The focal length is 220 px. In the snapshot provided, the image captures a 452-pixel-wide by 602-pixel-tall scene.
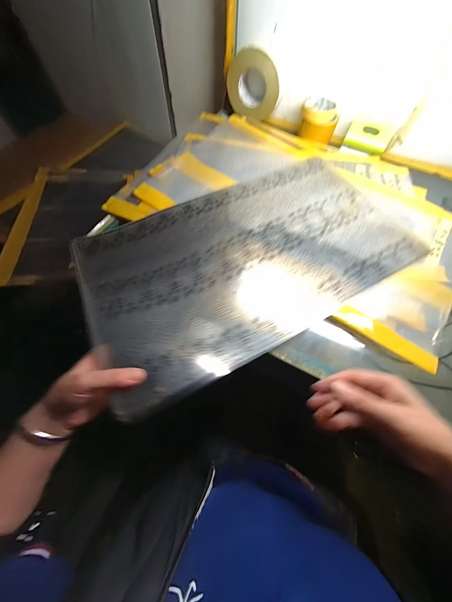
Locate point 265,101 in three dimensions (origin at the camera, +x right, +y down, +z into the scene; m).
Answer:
(0.104, -0.531, 0.572)

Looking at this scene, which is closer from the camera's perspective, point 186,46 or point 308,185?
point 308,185

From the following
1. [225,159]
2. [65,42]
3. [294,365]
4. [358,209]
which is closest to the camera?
[294,365]

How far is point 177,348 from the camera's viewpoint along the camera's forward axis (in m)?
0.28

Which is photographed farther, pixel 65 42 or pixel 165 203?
pixel 65 42

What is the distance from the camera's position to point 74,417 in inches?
9.89

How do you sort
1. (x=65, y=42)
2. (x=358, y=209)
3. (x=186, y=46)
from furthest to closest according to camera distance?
(x=65, y=42), (x=186, y=46), (x=358, y=209)

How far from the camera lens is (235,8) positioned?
49.8 centimetres

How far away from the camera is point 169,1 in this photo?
0.60 metres

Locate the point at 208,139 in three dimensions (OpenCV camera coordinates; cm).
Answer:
(-4.5, -40.8, 54.4)

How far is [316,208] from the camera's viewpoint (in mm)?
456

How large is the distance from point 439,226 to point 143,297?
1.960ft

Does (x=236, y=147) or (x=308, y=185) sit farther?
(x=236, y=147)

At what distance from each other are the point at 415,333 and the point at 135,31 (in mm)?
1258

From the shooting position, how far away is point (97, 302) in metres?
0.32

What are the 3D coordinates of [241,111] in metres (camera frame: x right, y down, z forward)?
(0.043, -0.536, 0.609)

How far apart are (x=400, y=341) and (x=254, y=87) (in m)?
0.76

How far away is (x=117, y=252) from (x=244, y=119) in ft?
1.79

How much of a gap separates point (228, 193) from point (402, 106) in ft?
1.57

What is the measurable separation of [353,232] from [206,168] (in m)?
0.35

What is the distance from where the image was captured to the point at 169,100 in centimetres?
80.2

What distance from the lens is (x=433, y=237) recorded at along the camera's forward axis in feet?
1.42

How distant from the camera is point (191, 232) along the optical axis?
41.6cm
